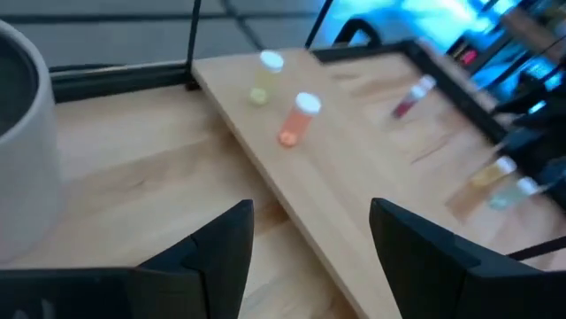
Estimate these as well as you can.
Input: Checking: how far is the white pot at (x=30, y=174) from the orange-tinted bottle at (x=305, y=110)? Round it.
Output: 0.22 m
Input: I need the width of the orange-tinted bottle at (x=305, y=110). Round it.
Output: 0.02 m wide.
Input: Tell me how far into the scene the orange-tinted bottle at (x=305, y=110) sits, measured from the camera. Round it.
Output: The camera is 0.28 m from the orange-tinted bottle at (x=305, y=110).
